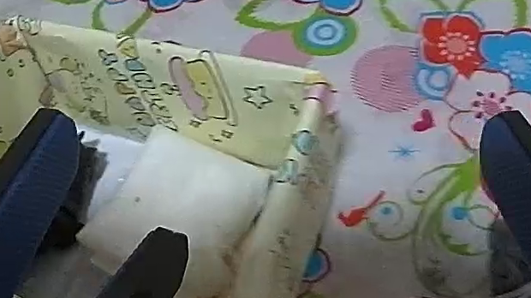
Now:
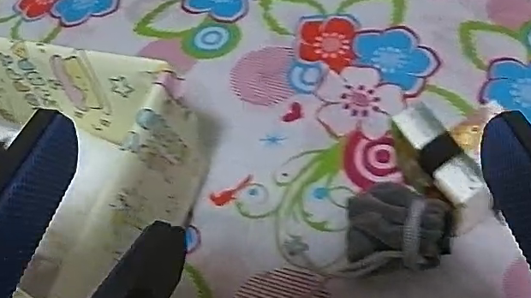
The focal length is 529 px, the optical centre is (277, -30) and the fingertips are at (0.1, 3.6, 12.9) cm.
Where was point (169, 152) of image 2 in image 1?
[317, 176]
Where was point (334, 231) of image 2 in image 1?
[475, 255]
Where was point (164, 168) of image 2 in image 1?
[312, 194]
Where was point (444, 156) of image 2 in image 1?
out of view
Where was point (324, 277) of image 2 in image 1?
out of view
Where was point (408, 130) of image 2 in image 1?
out of view
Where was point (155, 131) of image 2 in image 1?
[311, 155]
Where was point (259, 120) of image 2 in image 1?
[387, 128]
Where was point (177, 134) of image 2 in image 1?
[324, 154]
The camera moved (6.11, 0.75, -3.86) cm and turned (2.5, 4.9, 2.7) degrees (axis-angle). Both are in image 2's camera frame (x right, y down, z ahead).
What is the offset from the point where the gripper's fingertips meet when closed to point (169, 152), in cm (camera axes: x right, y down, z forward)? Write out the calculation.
Same point in image 1: (317, 176)
Lens distortion: too large to triangulate
Estimated depth ≈ 26.5 cm
Right of the camera ≈ -5.8 cm
Down from the camera ≈ 9.7 cm
Offset = (right, down, depth) − fingertips = (-5.8, 9.7, 26.5) − (0.1, 3.6, 12.9) = (-5.9, 6.1, 13.6) cm
Between the fingers? no
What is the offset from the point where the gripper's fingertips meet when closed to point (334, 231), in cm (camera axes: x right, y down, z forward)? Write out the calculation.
Same point in image 1: (475, 255)
Lens distortion: too large to triangulate
Estimated depth ≈ 28.5 cm
Right of the camera ≈ 3.4 cm
Down from the camera ≈ 15.5 cm
Offset = (right, down, depth) − fingertips = (3.4, 15.5, 28.5) − (0.1, 3.6, 12.9) = (3.3, 11.9, 15.6) cm
Between the fingers? no
